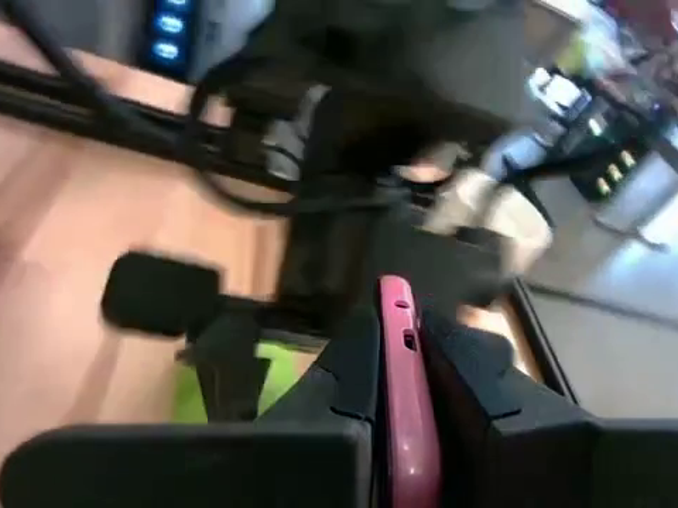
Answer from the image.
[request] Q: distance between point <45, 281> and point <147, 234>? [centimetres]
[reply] 9.5 centimeters.
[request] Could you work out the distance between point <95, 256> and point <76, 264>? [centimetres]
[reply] 1.6 centimeters.
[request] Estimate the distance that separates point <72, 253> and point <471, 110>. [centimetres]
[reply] 35.1 centimeters.
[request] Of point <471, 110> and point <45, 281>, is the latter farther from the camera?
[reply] Yes.
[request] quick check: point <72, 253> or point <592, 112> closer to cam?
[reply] Point <72, 253>.
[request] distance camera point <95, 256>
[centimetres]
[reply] 39.5 centimeters.
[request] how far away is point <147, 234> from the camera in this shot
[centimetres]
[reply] 43.4 centimeters.
